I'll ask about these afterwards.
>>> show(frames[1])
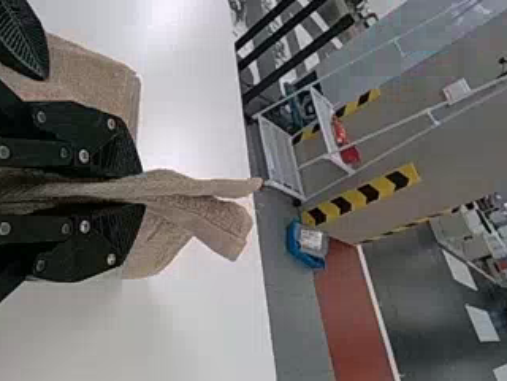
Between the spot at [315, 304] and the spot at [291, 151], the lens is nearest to the spot at [315, 304].
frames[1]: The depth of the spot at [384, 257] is 11ft.
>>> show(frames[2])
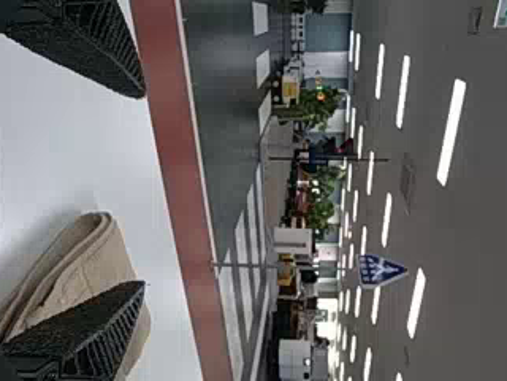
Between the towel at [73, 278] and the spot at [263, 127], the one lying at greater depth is the spot at [263, 127].
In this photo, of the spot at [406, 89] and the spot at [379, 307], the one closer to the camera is the spot at [406, 89].
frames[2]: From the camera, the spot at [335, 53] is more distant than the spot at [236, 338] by 27ft.
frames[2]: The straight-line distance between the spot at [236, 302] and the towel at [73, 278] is 16ft.
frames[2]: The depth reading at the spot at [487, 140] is 10ft.
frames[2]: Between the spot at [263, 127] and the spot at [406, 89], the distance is 10ft.
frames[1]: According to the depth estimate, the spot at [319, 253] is 7ft from the camera.
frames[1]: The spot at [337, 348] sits 7ft from the camera.
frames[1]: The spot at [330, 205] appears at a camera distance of 7ft.
